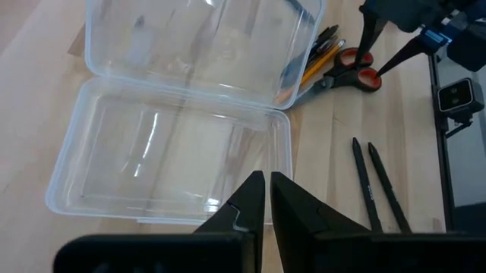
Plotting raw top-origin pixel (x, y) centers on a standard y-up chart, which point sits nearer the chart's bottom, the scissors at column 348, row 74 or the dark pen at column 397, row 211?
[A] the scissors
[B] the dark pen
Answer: A
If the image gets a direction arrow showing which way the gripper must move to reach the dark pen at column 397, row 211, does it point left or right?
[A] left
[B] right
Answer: B
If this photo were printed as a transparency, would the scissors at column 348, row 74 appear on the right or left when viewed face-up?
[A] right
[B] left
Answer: A
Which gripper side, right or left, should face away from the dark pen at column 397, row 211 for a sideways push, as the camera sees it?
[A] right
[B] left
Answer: B
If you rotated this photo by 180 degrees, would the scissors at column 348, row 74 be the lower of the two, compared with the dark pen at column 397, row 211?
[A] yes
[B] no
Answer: A
